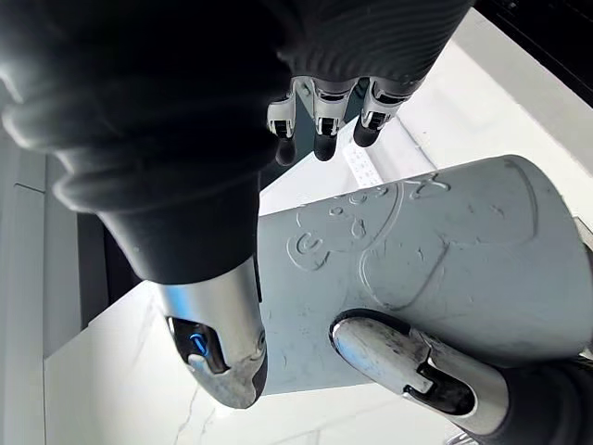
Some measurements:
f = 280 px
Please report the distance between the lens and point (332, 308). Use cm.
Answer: Maybe 10.4 cm.
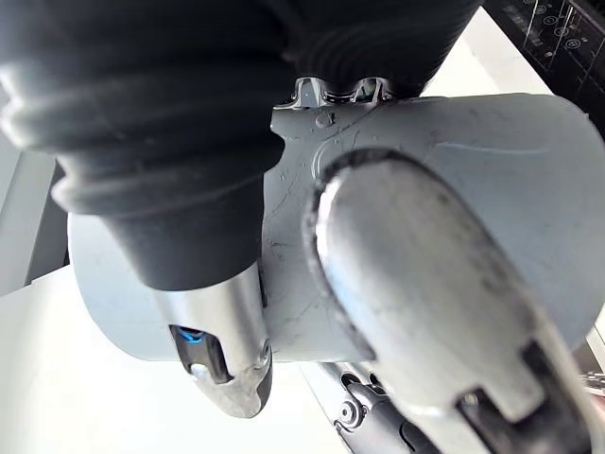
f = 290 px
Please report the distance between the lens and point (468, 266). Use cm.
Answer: Maybe 6.4 cm.
